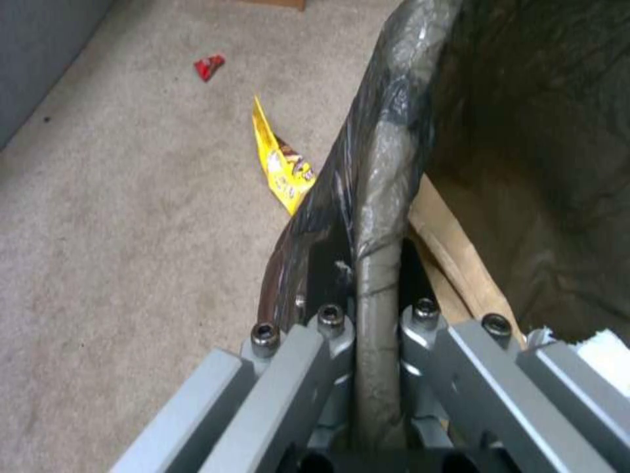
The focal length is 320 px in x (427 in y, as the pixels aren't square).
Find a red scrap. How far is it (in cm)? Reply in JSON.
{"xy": [207, 66], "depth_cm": 69.4}
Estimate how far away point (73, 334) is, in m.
0.407
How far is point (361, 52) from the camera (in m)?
0.759
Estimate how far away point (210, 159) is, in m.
0.569
